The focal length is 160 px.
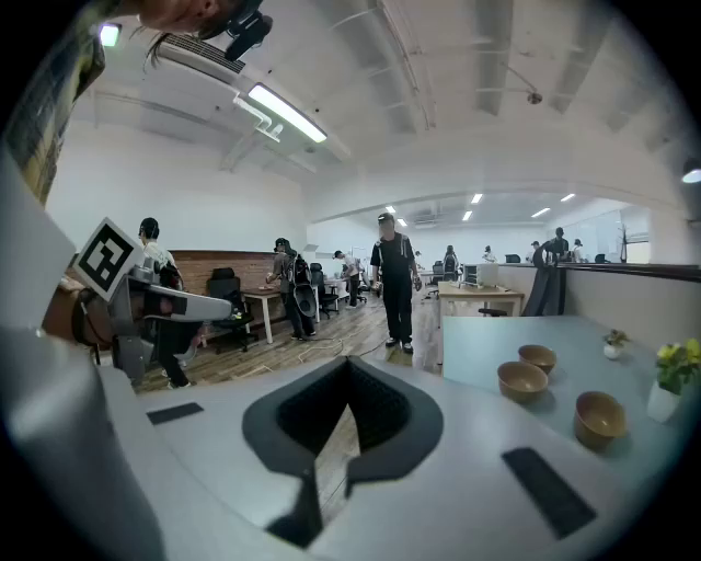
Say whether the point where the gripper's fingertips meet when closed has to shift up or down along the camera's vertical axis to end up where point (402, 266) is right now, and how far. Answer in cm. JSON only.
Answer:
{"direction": "up", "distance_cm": 15.0}

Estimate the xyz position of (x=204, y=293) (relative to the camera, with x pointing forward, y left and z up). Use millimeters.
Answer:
(1890, 2118, -256)

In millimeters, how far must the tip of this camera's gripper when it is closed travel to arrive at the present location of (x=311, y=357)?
1940

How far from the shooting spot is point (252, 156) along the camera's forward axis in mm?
2265

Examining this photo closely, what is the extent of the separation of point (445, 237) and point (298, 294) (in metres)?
4.816

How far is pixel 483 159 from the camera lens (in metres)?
1.838

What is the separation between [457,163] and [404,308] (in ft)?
7.941

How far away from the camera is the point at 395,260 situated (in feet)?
5.993

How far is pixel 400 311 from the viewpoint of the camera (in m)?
1.876

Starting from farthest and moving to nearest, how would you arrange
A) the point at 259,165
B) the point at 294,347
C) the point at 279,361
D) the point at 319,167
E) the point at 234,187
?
the point at 319,167, the point at 259,165, the point at 234,187, the point at 294,347, the point at 279,361

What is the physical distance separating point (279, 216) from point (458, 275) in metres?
4.249

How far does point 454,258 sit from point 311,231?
133.11 inches

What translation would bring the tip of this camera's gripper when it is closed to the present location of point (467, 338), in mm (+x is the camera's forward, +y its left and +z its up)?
(409, -436, -180)

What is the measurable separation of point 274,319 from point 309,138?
10.321 feet

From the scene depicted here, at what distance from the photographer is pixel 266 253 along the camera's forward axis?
2.818 metres

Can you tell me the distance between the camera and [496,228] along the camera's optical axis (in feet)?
13.263

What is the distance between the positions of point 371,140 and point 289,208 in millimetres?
2103

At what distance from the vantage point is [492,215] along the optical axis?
3.902m

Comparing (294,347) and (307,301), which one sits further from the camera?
(307,301)

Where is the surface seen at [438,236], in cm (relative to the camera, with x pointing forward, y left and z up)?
(490.5, -282.7, 127.5)

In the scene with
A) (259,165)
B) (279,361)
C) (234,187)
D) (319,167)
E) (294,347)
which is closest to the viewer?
(279,361)

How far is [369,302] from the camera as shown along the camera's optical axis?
433.2cm

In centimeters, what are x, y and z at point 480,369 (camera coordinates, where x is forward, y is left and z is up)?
(32.9, -33.6, -24.7)

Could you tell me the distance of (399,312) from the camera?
1.909m

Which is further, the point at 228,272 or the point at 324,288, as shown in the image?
the point at 324,288

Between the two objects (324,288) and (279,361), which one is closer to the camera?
(279,361)

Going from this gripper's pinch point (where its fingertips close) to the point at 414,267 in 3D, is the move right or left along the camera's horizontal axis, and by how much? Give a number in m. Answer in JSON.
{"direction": "right", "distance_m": 0.762}
